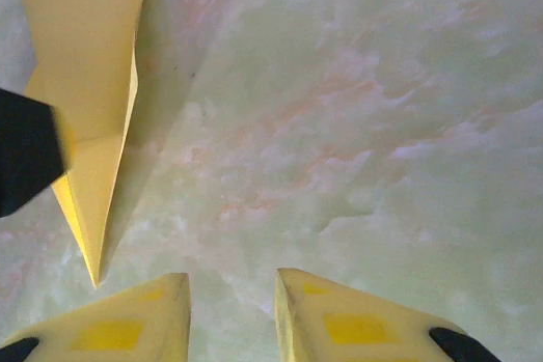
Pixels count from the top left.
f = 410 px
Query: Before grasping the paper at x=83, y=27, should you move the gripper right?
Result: no
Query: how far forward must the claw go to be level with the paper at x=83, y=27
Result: 0.208 m
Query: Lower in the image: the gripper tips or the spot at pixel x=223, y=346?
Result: the spot at pixel x=223, y=346
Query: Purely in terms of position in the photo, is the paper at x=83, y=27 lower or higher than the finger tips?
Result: higher
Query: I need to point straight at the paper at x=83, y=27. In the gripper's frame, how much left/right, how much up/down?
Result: 0.097 m to the left / 0.022 m up
